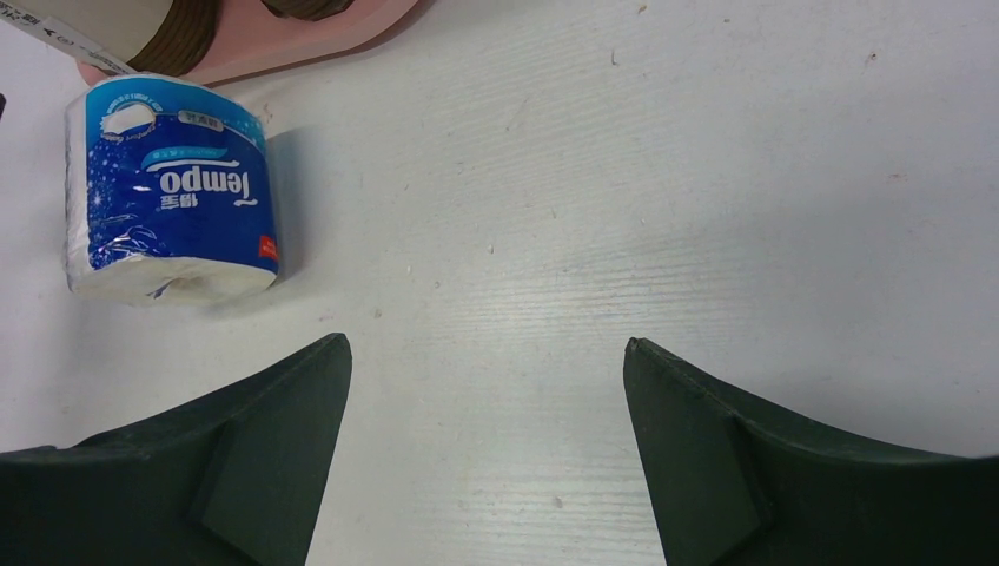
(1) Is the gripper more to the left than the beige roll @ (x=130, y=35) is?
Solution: no
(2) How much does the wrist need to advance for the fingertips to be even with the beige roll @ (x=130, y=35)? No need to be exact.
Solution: The approach-axis offset between the TCP and the beige roll @ (x=130, y=35) is 0.25 meters.
